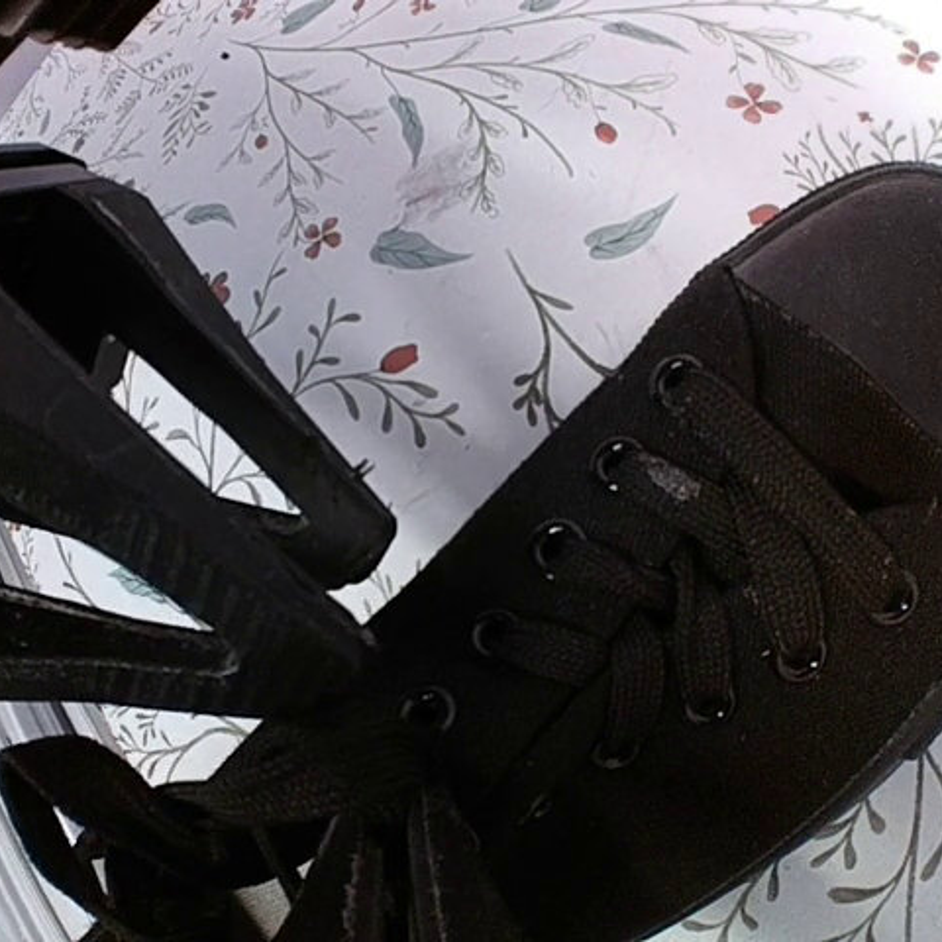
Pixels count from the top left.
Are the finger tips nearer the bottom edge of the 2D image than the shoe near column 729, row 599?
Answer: Yes.
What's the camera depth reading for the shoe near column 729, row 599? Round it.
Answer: 3in.
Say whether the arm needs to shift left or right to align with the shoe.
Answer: Right.
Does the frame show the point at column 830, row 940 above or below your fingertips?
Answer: Below.
